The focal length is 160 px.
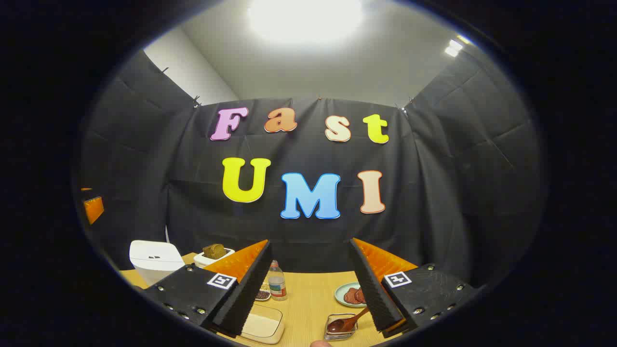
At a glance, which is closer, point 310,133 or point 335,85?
point 310,133

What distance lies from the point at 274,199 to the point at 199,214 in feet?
1.749

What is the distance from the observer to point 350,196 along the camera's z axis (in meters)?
0.898

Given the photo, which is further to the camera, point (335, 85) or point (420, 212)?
point (335, 85)

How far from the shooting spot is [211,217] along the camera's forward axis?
0.801 meters

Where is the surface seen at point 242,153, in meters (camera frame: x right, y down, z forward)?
(-0.433, -0.167, 0.922)

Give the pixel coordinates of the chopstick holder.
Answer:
(340,330)

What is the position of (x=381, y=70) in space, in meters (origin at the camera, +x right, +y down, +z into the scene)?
(1.065, -1.777, 1.567)

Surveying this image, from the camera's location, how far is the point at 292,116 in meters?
1.018

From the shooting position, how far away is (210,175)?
0.862m

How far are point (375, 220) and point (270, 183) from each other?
690 millimetres

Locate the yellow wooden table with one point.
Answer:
(308, 303)

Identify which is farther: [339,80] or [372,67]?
[339,80]

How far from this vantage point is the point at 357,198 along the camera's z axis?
0.896 m

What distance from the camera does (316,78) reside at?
2108 millimetres

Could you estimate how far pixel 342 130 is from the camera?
101.1 cm

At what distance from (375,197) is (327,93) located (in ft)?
8.001

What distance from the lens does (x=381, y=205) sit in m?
0.871

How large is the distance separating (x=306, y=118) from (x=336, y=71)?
66.36 inches
